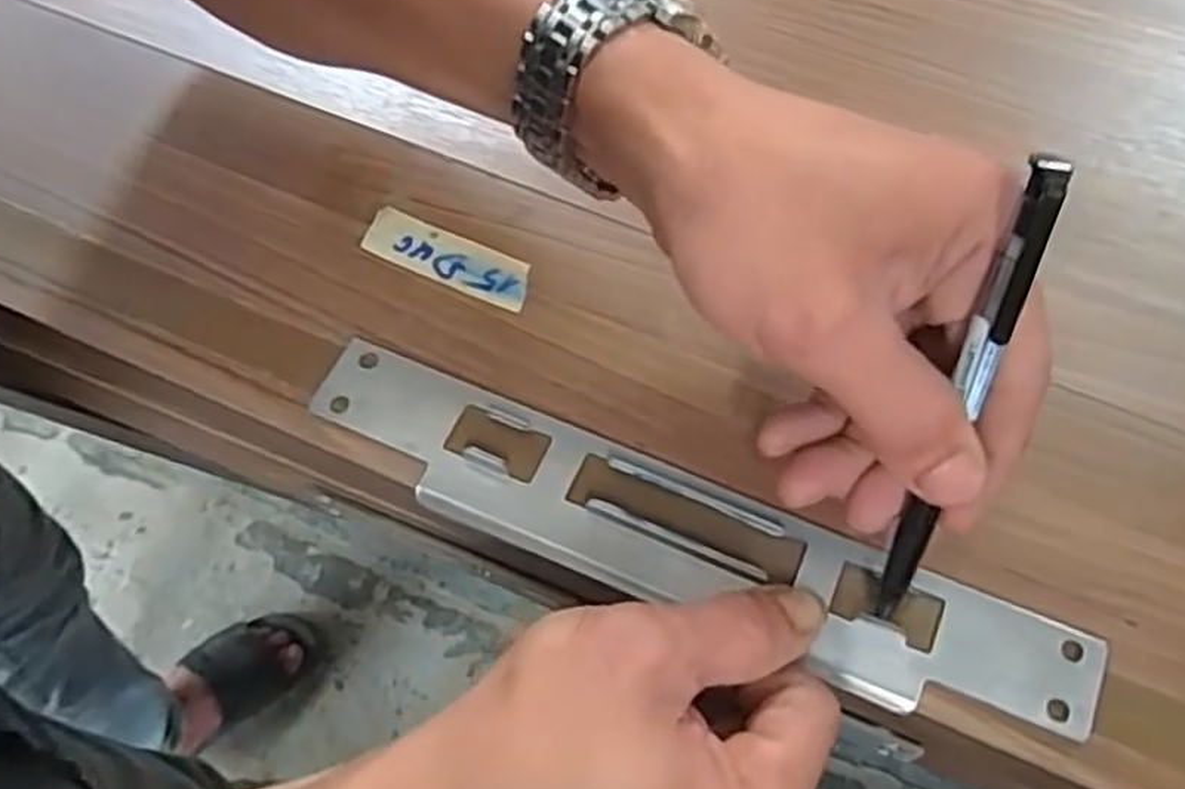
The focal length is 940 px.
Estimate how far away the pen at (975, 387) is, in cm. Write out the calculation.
Edge pixels: (1055, 155), (879, 620)
Real size parallel to the image plane ≈ 13.1 cm
Apparent size = √((1055 − 879)² + (620 − 155)²) = 497 px
Distance = focal length × real size / apparent size = 940 × 13.1 / 497 = 24.8 cm
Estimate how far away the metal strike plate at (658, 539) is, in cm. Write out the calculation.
Edge pixels: (310, 398), (1097, 715)
Real size parallel to the image plane ≈ 26.1 cm
Apparent size = √((1097 − 310)² + (715 − 398)²) = 848 px
Distance = focal length × real size / apparent size = 940 × 26.1 / 848 = 28.9 cm
